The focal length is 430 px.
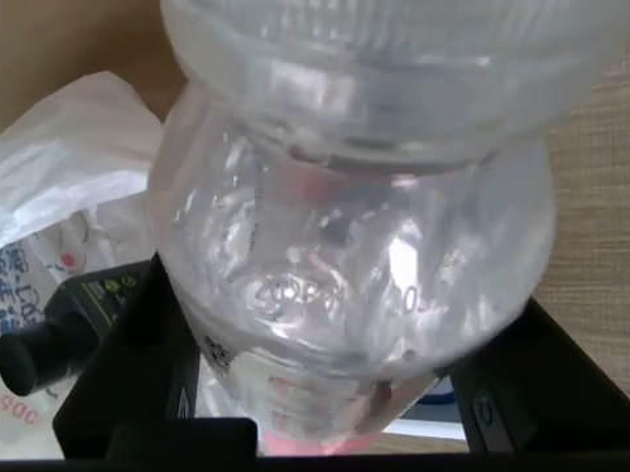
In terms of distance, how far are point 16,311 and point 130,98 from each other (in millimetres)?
225

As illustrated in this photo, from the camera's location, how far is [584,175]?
20.5cm

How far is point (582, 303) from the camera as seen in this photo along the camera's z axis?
0.687ft

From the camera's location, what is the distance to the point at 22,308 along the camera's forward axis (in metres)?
0.351

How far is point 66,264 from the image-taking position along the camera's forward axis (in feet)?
1.093

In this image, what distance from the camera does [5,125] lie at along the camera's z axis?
15.12 inches

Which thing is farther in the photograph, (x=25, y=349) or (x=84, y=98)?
(x=84, y=98)

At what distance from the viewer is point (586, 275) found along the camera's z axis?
208mm

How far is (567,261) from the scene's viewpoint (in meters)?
0.210

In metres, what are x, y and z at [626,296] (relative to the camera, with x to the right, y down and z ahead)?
(0.136, 0.027, 0.202)

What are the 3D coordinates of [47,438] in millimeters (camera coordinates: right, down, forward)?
(-224, 171, 340)

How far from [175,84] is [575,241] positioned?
260 mm

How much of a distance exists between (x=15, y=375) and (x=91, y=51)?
10.42 inches

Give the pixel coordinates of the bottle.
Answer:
(356, 261)

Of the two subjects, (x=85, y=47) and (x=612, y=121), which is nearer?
(x=612, y=121)

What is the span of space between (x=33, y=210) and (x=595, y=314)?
29.5cm

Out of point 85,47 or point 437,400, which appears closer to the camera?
point 437,400

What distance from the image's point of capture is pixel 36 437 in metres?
0.333
